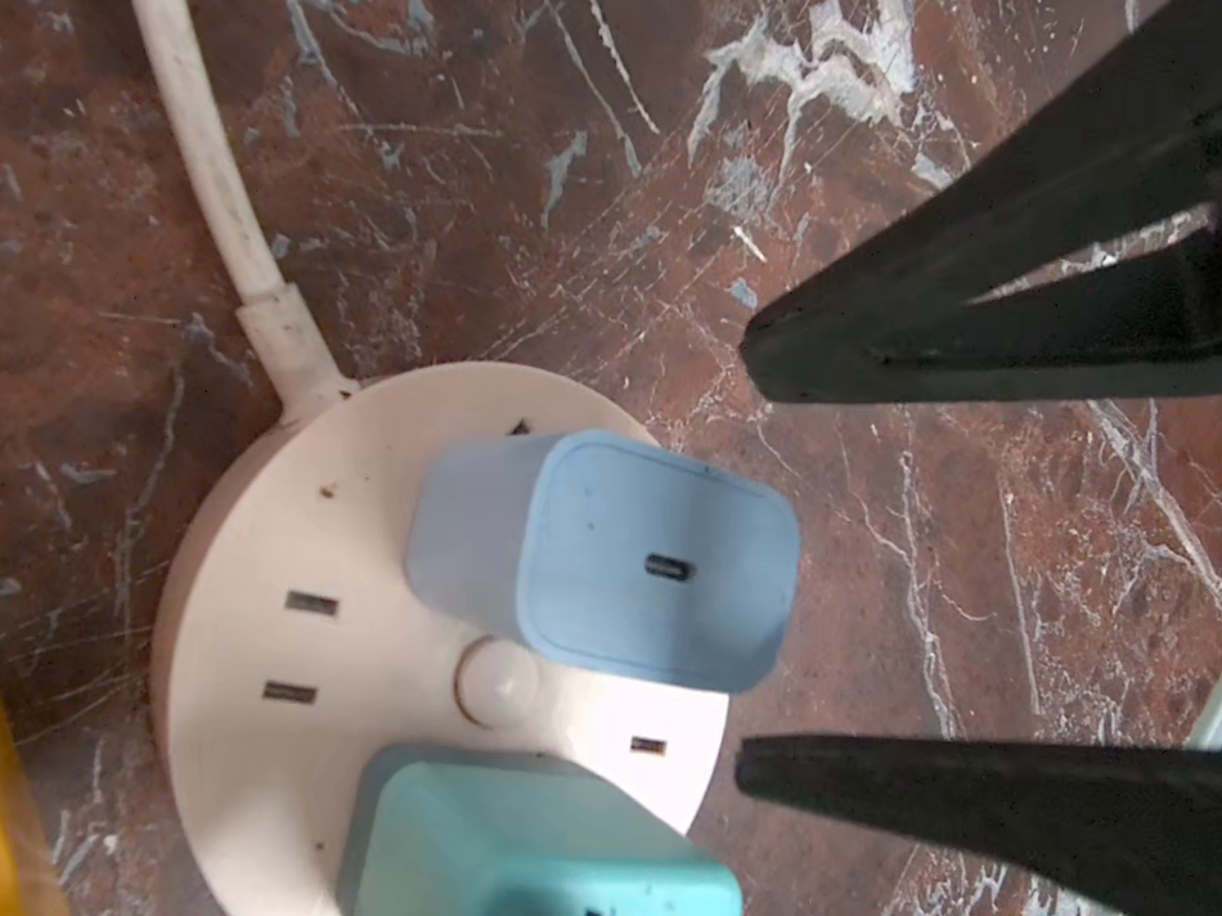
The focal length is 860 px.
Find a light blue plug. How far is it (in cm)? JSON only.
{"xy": [606, 558], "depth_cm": 10.5}
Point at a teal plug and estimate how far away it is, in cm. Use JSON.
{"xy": [489, 879], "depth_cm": 9.5}
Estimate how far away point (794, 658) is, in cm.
21.6
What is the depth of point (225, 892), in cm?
12.3
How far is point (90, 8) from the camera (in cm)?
13.9
